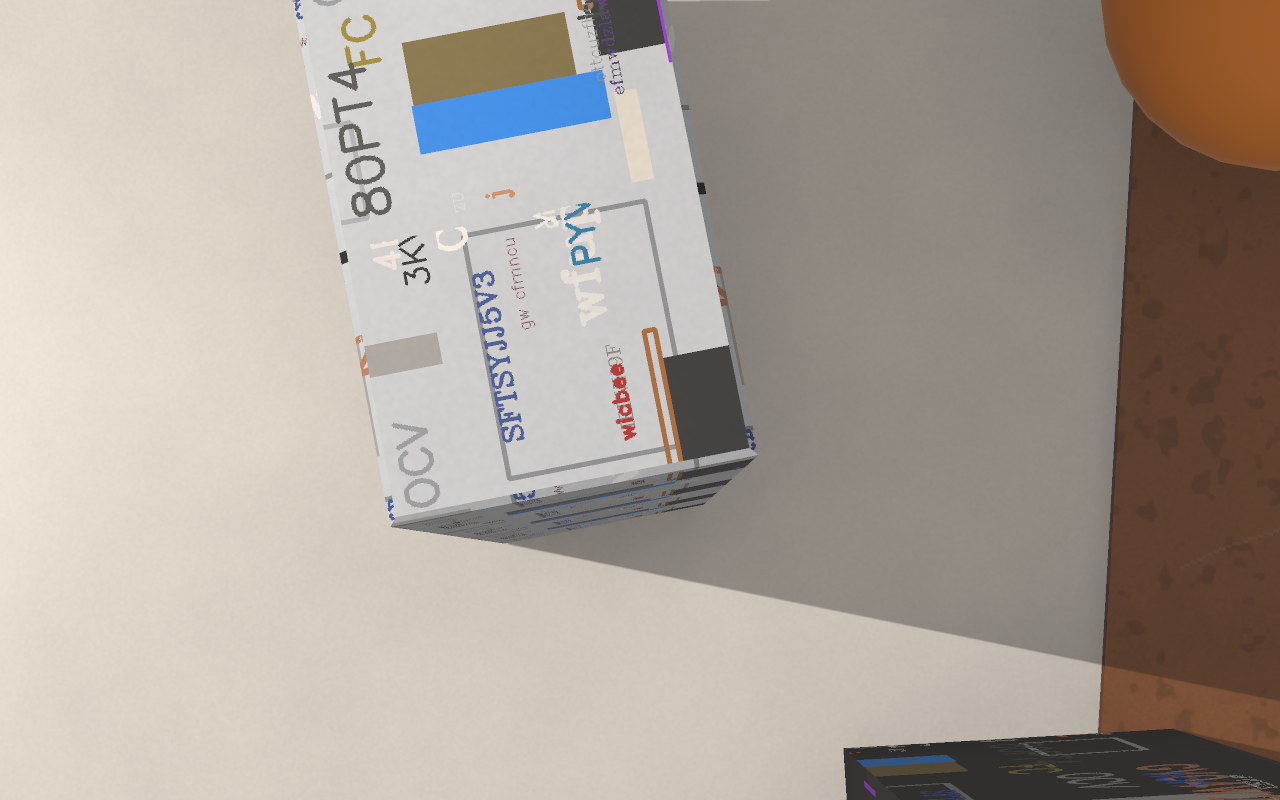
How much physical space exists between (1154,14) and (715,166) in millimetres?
84

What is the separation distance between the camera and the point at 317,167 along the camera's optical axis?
379 millimetres

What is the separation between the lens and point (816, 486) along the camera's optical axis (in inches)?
14.75

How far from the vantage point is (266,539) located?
374 millimetres

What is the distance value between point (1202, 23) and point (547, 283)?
169mm

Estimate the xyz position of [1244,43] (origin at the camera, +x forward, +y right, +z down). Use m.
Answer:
(0.328, 0.096, -0.057)

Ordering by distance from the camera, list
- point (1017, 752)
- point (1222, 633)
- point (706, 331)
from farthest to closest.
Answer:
1. point (1222, 633)
2. point (1017, 752)
3. point (706, 331)

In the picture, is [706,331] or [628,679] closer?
[706,331]

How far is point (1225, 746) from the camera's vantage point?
33.3cm

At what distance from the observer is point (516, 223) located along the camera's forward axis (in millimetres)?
203

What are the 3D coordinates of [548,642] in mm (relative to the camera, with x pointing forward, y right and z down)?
(372, -16, 44)

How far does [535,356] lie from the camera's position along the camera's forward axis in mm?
202

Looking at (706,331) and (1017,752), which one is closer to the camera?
(706,331)

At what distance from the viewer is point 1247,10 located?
0.326 metres

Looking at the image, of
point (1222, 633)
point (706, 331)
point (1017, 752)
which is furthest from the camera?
point (1222, 633)

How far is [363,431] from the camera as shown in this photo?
0.375 m

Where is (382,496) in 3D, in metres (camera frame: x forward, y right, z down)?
(0.374, -0.047, 0.017)

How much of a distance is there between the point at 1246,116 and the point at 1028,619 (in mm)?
98

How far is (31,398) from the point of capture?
376 mm

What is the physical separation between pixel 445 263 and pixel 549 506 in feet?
0.127

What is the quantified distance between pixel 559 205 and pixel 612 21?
19 mm

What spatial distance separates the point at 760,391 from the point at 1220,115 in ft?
0.308
